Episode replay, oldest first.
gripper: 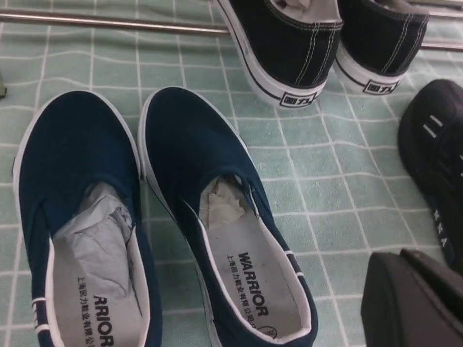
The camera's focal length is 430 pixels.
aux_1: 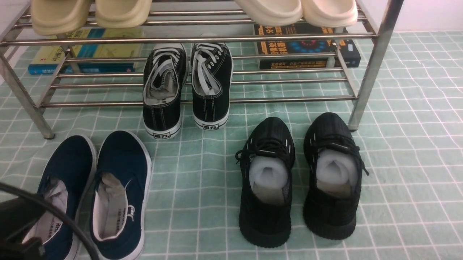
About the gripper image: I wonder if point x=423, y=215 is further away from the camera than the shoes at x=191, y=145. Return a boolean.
true
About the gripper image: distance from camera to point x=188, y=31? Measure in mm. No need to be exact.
456
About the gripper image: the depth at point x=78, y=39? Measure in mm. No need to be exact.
486
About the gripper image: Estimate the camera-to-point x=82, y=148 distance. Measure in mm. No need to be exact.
316
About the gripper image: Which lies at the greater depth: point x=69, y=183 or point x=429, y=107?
point x=429, y=107
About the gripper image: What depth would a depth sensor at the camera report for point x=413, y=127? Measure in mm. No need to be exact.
472
